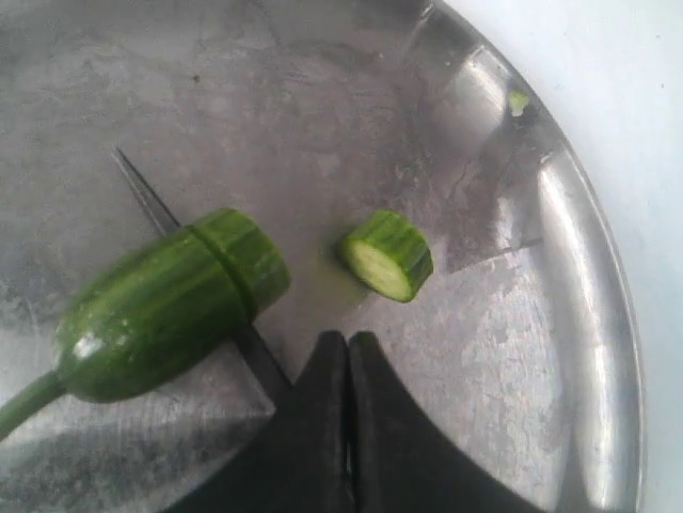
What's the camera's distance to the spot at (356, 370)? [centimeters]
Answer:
roughly 9.7 cm
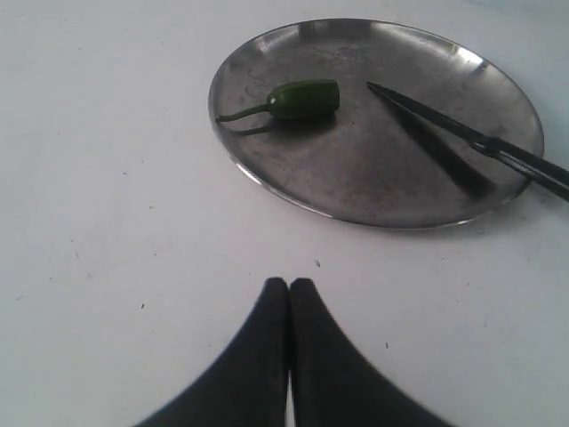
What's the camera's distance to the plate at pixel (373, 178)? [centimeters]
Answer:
roughly 30.0 cm
